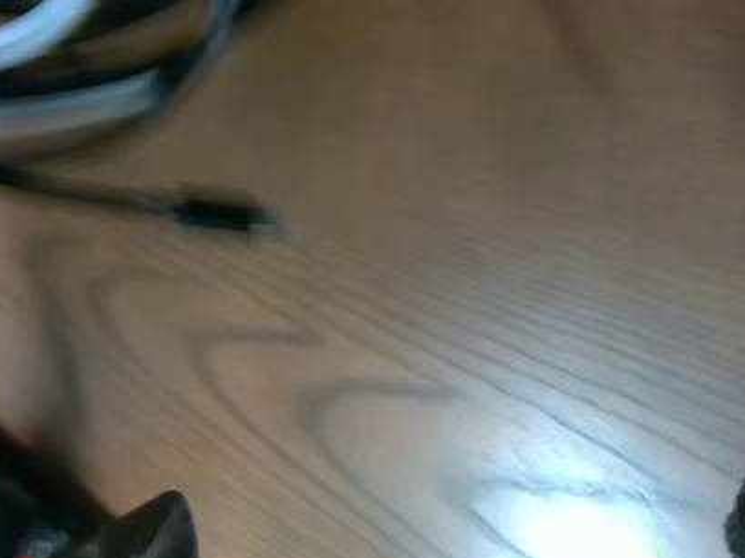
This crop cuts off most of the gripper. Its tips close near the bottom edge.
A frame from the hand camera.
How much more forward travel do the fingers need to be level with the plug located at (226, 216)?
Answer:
26.5 cm
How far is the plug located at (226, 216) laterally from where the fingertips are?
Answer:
12.9 cm left
